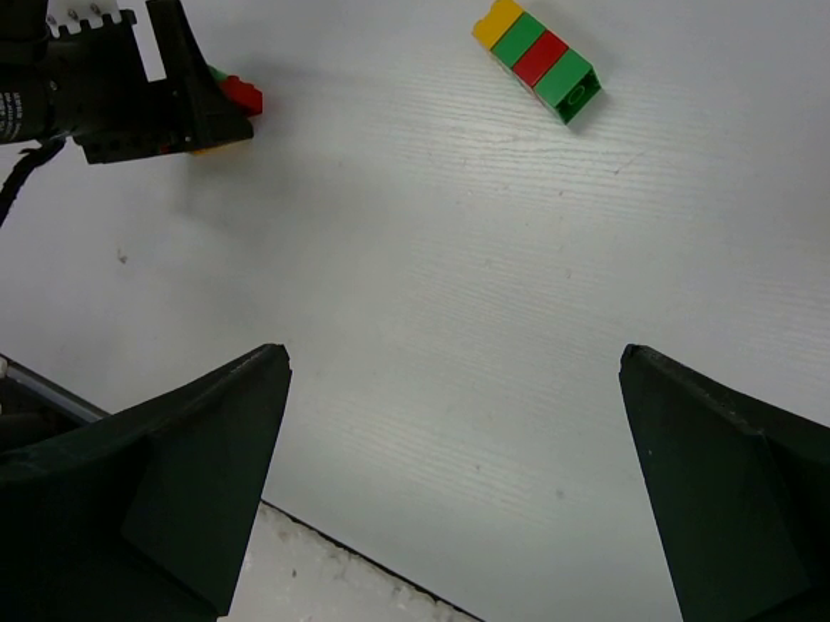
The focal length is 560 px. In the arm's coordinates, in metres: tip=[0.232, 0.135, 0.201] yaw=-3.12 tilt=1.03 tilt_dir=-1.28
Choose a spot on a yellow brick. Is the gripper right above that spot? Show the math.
Yellow brick: at (505, 12)
Where the gripper would land: (597, 349)
Error right in the image ≈ -0.043 m
Error up in the image ≈ 0.207 m
Image right, in the arm's axes = (cos(yaw), sin(yaw)) = (cos(-3.12), sin(-3.12)) = (-1.000, -0.022)
Image up, in the arm's axes = (-sin(yaw), cos(yaw)) = (0.022, -1.000)
Move = error right × image right + error up × image up = -0.043 × (-1.000, -0.022) + 0.207 × (0.022, -1.000) = (0.048, -0.206) m
New position = tip + move = (0.232, 0.135) + (0.048, -0.206) = (0.280, -0.071) m
Length of the move = √(0.048² + (-0.206)²) = 0.212 m
Lined up (within 0.02 m)? 0.212 ≥ 0.02, so no
